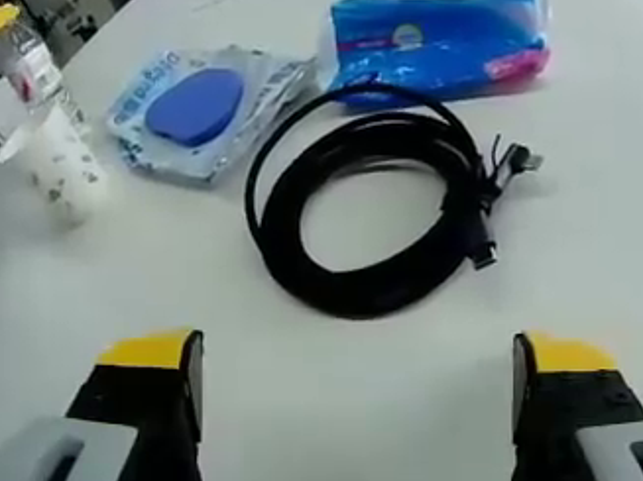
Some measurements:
Can you estimate how far point (x=113, y=328) is from point (x=435, y=193), in centimeters? approx. 18.6cm
What depth does the camera see point (x=164, y=146) at, in centimeters? approx. 28.9cm
Depth reading at point (x=223, y=207), in centimeters? approx. 23.0cm
